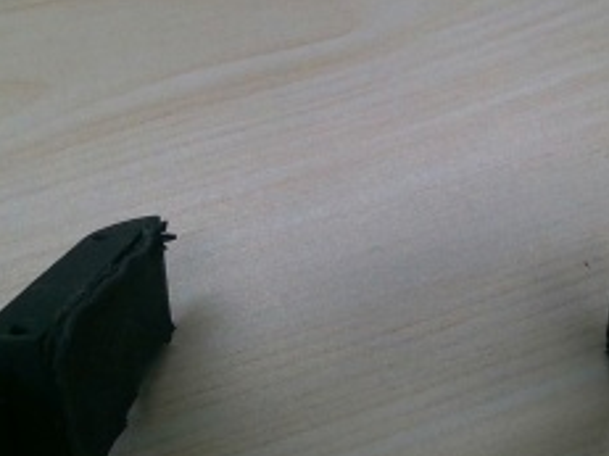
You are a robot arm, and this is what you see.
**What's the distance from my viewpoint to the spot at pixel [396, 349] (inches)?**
4 inches.

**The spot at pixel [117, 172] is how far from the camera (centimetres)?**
12 centimetres.

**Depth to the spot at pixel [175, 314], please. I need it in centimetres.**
11 centimetres.

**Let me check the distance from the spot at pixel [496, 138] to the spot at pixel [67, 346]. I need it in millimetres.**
94 millimetres.

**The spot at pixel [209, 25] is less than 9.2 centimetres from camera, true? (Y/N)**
N.

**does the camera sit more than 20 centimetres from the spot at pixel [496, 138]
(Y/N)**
N.

